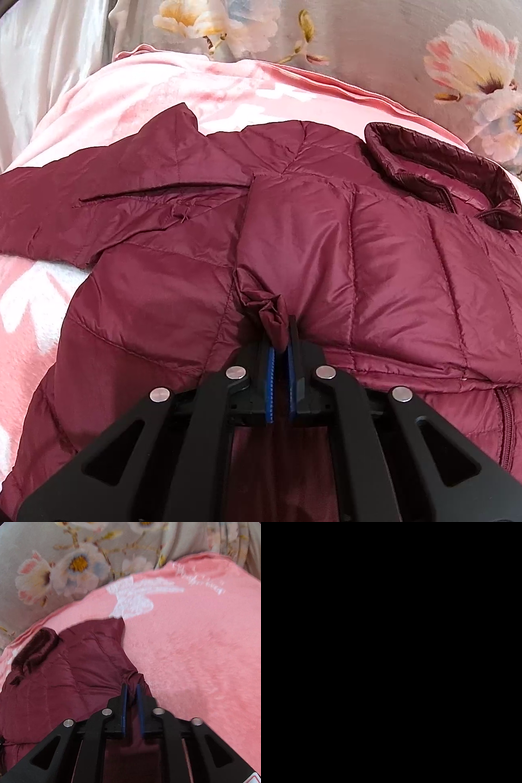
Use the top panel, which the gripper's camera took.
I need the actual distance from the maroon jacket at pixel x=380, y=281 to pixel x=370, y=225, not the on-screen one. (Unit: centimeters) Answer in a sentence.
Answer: The maroon jacket at pixel x=380, y=281 and pixel x=370, y=225 are 4.1 centimeters apart.
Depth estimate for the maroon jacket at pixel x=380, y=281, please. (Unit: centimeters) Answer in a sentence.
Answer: The maroon jacket at pixel x=380, y=281 sits 11.3 centimeters from the camera.
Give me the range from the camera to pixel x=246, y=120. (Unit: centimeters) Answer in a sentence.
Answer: From the lens, pixel x=246, y=120 is about 30.5 centimeters away.
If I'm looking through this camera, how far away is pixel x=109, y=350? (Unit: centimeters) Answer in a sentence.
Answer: Along the camera's viewing axis, pixel x=109, y=350 is 9.2 centimeters out.
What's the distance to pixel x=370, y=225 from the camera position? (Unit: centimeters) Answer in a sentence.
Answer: Pixel x=370, y=225 lies at roughly 13.9 centimeters from the camera.
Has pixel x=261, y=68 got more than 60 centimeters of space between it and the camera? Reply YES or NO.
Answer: NO
